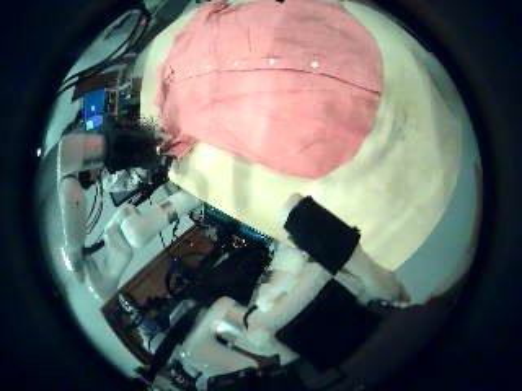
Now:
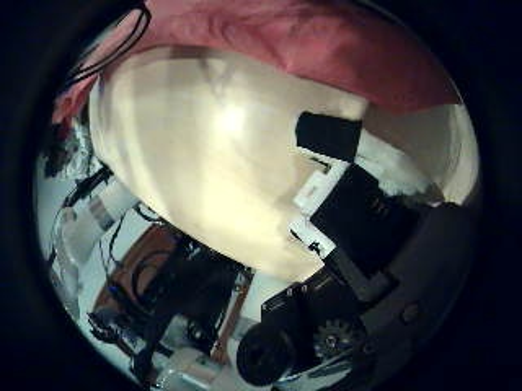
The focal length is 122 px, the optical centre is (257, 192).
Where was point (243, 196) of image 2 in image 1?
[276, 195]
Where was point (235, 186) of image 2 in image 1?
[273, 192]
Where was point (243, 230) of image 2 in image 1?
[274, 211]
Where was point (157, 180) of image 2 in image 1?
[233, 190]
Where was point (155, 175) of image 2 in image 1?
[233, 188]
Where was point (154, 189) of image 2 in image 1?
[227, 195]
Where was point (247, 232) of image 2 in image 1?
[276, 211]
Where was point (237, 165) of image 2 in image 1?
[275, 185]
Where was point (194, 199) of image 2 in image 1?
[254, 198]
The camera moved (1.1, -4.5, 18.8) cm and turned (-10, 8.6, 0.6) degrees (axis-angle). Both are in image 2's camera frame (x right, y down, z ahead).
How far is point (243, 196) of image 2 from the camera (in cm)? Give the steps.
Same point in image 1: (276, 195)
Lens distortion: small
With the camera's turn undone = (276, 195) rotated by (10, -8.6, -0.6) degrees = (258, 174)
Shift in y = 174 - 196 = -22 px
Pixels from centre = 174 - 192 = -18 px
Depth = (focal length · move down - pixels from centre · move ahead) / shift = (122 · (-4.5) - (-18) · 18.8) / (-22) = (-549 - (-338.4)) / (-22) = -210.6 / (-22) = 9.6 cm
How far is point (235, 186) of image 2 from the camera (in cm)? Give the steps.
Same point in image 1: (273, 192)
Lens distortion: small
With the camera's turn undone = (273, 192) rotated by (10, -8.6, -0.6) degrees = (255, 170)
Shift in x = 255 - 235 = 20 px
Pixels from centre = 255 - 257 = -2 px
Depth = (focal length · move right - pixels from centre · move ahead) / shift = (122 · 1.1 - (-2) · 18.8) / 20 = (134.2 - (-37.6)) / 20 = 171.8 / 20 = 8.6 cm
